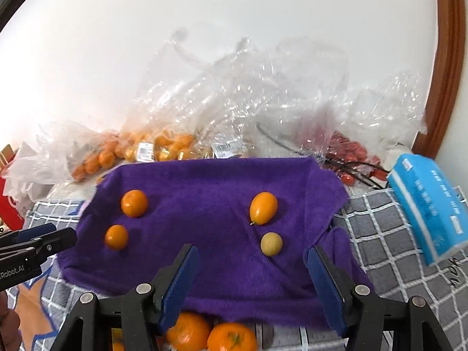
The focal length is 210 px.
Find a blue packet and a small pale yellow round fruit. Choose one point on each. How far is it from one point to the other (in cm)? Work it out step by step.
Blue packet: at (418, 170), depth ~ 21.7 cm
Small pale yellow round fruit: at (270, 243), depth ~ 21.6 cm
Gap across the image ~ 22.5 cm
Depth gap = 21.7 - 21.6 = 0.1 cm
Straight-line distance = sqrt(gap across the image**2 + depth gap**2) = sqrt(22.5**2 + 0.1**2) = 22.5 cm
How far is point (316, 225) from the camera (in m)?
0.230
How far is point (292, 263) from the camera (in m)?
0.215
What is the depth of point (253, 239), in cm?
23.7
